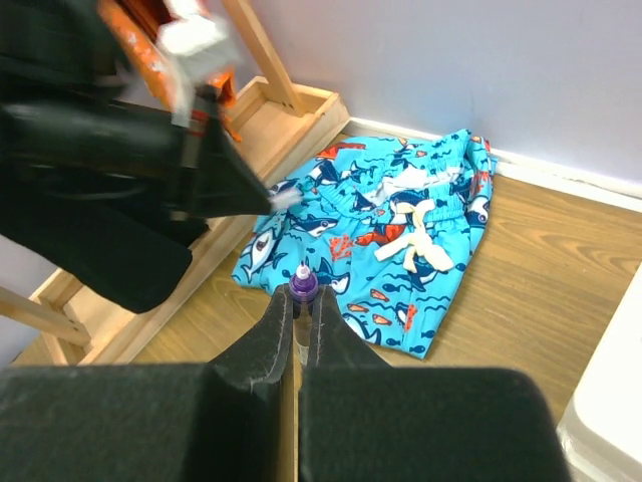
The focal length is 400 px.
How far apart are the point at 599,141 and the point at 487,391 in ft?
1.60

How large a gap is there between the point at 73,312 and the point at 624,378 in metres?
0.74

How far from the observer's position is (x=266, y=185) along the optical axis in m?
0.59

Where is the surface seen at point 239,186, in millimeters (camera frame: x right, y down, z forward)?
(-76, -51, 354)

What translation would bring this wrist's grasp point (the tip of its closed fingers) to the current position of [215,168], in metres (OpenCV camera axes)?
(-0.085, -0.082, 0.182)

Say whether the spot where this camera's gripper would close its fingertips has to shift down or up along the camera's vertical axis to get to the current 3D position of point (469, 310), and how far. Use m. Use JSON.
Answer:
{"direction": "down", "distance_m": 0.051}

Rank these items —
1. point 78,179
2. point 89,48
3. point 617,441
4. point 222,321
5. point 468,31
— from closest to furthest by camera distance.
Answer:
point 617,441, point 89,48, point 78,179, point 468,31, point 222,321

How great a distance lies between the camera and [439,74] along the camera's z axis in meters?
0.49

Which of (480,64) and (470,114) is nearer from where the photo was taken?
(480,64)

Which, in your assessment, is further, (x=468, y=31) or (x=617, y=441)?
(x=468, y=31)

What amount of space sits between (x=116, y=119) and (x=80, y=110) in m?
0.02

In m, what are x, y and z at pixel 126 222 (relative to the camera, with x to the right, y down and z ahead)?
(-0.209, -0.022, 0.417)

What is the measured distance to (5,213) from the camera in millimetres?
342

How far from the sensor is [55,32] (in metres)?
0.25

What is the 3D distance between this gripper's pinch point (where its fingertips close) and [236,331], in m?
0.39

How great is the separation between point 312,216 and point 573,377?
338 millimetres

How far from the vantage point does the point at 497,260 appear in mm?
430

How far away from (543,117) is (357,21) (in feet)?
0.84

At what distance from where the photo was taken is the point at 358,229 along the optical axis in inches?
19.43

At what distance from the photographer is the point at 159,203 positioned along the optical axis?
0.48 meters

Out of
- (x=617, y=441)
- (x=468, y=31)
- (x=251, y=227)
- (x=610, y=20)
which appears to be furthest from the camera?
(x=251, y=227)

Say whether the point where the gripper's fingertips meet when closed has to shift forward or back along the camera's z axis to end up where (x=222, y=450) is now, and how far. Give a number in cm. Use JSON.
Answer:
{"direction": "back", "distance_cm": 10.4}

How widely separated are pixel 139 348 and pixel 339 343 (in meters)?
0.55

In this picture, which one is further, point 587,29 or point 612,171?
point 612,171

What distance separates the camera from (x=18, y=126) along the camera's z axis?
0.26 meters

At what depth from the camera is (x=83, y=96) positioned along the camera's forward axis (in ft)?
0.93

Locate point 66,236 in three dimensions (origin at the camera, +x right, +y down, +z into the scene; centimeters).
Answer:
(-24.9, -0.6, 37.8)
